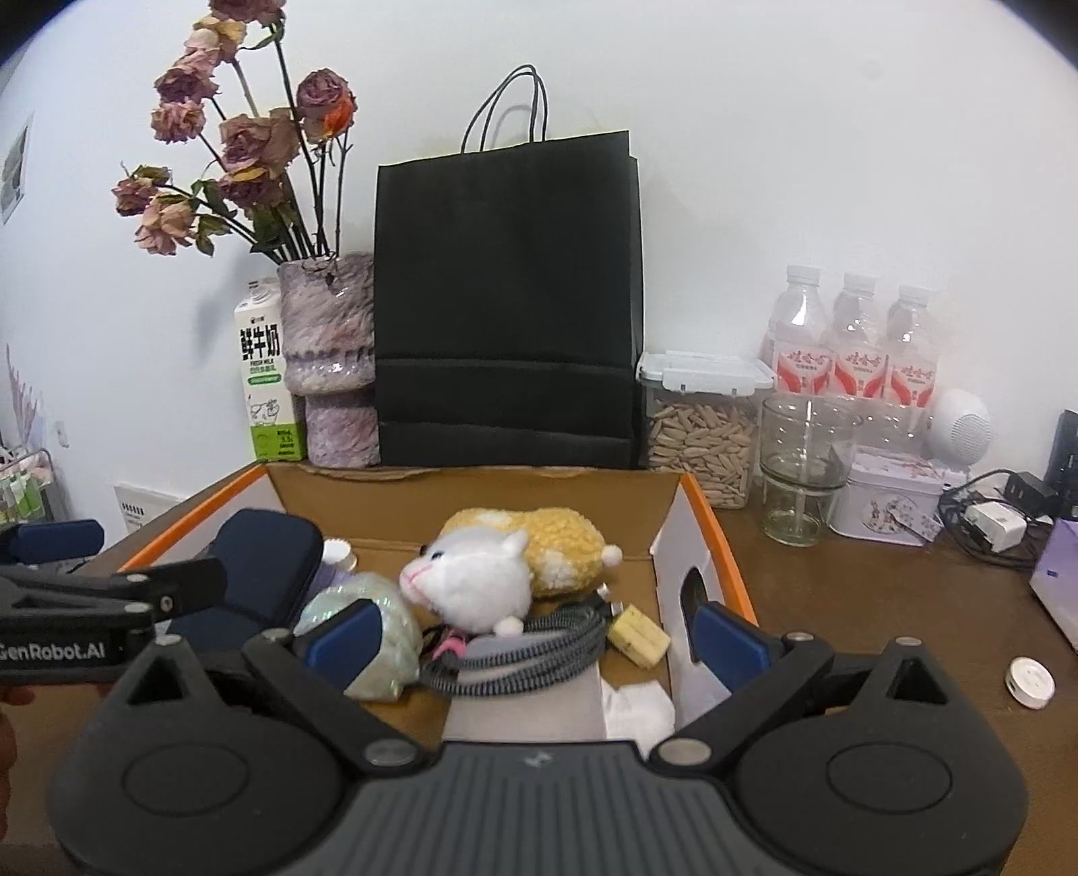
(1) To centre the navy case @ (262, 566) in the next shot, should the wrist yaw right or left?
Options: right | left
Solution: left
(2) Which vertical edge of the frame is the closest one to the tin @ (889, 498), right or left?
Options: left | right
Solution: right
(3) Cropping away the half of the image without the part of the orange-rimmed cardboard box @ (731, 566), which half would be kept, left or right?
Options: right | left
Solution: right
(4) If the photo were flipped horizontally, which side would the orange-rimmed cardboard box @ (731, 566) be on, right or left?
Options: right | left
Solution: left
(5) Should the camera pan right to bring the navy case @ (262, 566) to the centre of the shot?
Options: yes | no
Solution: no
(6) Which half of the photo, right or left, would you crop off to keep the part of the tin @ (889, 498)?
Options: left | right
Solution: left
